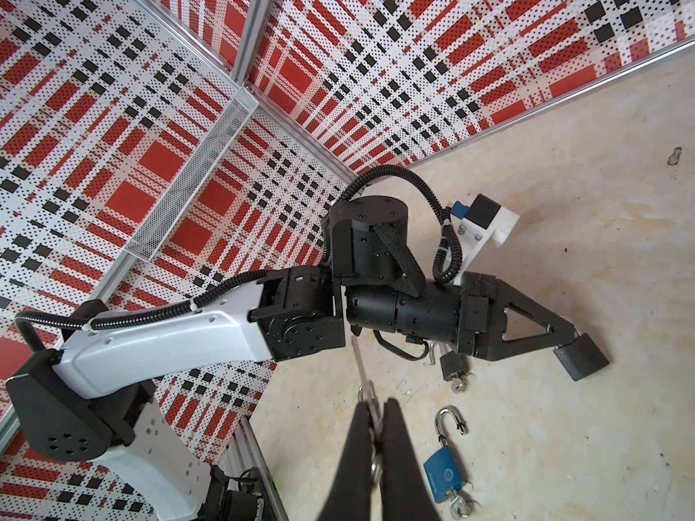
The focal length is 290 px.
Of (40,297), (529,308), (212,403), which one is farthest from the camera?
(212,403)

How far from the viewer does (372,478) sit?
6.9cm

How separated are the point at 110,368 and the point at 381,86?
64.3 cm

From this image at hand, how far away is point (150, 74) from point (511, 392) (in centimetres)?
96.8

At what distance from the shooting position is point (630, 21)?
0.36 meters

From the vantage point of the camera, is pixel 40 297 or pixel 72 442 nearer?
pixel 72 442

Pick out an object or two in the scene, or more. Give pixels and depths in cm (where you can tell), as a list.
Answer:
- key (361,369)
- black padlock (581,361): 24.5 cm
- table (626,226): 27.4 cm

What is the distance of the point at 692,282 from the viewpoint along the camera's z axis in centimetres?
21.5

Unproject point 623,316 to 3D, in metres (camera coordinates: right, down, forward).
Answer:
(0.248, 0.047, 0.243)

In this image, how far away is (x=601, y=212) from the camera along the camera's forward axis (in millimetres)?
300

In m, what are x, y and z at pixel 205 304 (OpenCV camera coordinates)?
(-0.134, 0.039, 0.292)

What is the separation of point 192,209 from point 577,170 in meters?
0.81

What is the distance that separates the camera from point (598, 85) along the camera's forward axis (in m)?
0.40

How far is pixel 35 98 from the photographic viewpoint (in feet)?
2.16

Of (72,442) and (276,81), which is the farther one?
(276,81)

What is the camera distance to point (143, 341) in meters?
0.28

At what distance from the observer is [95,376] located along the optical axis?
0.28 metres

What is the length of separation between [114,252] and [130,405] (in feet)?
1.61
